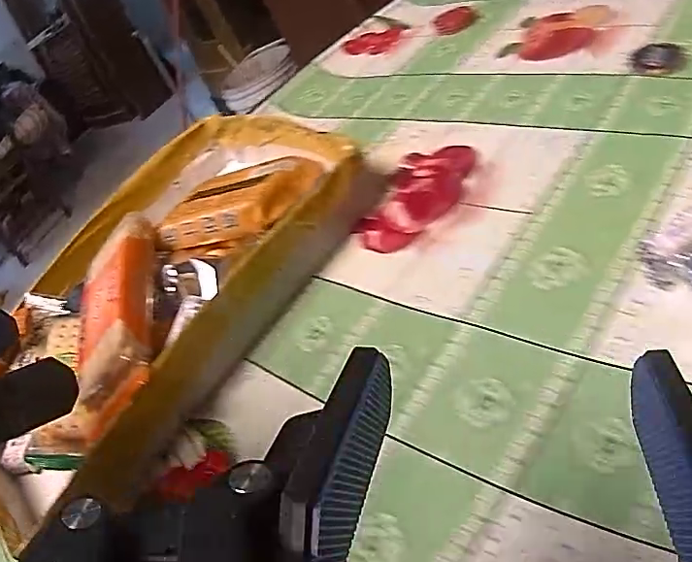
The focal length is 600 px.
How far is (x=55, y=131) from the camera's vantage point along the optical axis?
320.0cm

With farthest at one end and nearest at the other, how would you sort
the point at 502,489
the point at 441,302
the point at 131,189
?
the point at 131,189
the point at 441,302
the point at 502,489

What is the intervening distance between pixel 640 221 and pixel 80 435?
29.7 cm

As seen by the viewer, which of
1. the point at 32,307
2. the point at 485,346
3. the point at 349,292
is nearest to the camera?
the point at 485,346

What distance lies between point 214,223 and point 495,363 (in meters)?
0.176

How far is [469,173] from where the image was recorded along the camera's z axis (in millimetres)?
320

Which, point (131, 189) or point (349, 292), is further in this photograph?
point (131, 189)

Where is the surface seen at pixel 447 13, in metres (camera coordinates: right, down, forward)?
(0.083, -0.238, 0.490)

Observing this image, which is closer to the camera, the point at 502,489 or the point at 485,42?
the point at 502,489

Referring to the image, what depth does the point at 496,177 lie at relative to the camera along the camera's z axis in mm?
307

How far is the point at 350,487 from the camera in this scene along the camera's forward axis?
0.091 meters

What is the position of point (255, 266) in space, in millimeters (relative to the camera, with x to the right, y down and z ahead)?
(-45, -6, 293)

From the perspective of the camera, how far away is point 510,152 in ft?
1.035

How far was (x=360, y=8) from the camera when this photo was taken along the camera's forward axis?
150.2 cm

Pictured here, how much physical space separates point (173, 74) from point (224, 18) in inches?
76.72

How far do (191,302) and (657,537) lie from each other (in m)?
0.228

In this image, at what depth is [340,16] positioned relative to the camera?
158.1cm

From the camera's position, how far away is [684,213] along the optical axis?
0.741ft

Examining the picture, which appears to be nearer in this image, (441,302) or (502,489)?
(502,489)

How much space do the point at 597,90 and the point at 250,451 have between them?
0.276 meters

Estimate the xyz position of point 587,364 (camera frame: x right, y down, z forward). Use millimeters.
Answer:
(87, 32, 205)

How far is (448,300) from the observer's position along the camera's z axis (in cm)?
26.3

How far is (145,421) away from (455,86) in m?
0.297
